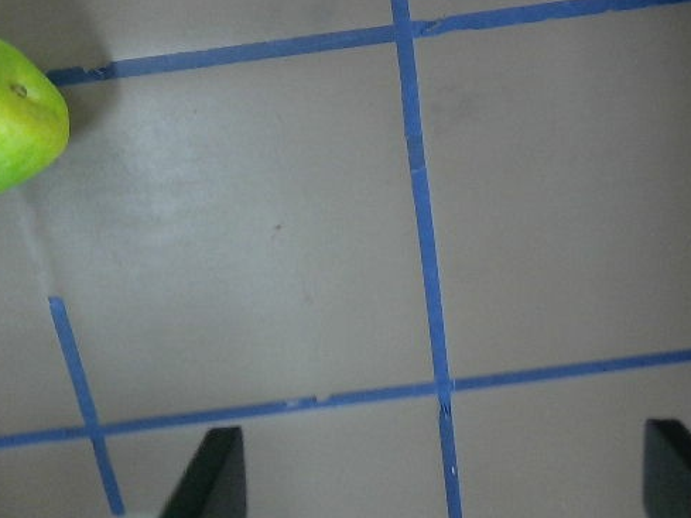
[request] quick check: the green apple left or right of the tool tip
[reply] Left
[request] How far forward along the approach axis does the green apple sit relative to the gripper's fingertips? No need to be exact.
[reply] 185 millimetres
